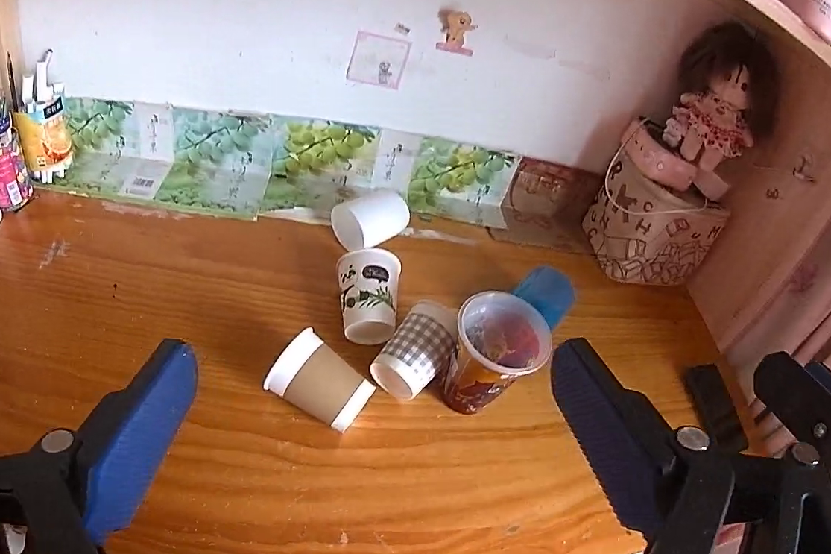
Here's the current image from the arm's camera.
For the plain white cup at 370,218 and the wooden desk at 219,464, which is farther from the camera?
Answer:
the plain white cup
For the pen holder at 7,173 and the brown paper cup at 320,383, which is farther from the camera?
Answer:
the pen holder
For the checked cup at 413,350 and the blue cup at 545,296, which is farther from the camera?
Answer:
the blue cup
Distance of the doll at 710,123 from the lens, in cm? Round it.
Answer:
approx. 51 cm
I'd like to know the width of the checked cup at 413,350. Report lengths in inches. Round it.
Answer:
approx. 2 in
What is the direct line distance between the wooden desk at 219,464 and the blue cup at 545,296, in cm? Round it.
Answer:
approx. 40 cm
